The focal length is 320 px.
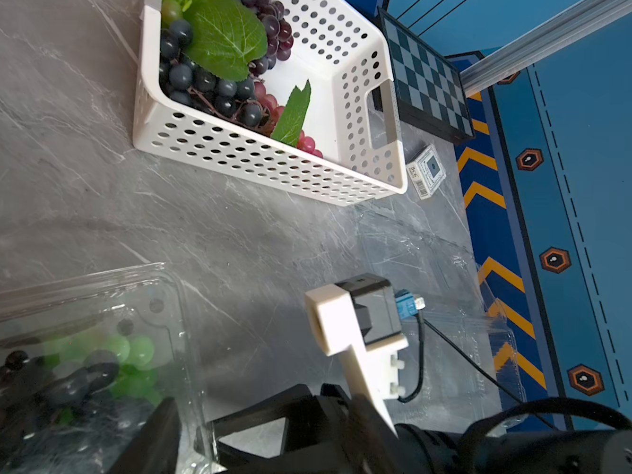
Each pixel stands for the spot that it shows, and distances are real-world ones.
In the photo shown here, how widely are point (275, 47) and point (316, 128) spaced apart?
12.4 centimetres

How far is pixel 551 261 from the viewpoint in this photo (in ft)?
2.206

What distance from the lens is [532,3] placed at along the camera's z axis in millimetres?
657

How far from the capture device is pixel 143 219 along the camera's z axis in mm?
238

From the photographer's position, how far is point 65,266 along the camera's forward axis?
194 millimetres

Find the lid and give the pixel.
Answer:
[19,307]

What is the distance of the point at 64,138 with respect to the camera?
0.207 metres

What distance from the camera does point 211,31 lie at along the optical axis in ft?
0.816

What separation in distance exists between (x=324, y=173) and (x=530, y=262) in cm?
56.6

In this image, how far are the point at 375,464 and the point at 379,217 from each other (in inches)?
16.04

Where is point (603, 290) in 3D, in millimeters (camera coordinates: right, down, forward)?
(476, 84, 623)

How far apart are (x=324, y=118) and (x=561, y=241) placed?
0.519m

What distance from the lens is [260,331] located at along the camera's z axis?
11.69 inches

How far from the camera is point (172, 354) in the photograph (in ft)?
0.769

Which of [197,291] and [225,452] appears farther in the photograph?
[197,291]

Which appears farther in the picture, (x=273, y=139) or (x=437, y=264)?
(x=437, y=264)

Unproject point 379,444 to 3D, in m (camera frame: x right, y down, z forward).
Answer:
(0.015, 0.049, 0.085)

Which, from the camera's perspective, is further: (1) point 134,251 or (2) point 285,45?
(2) point 285,45
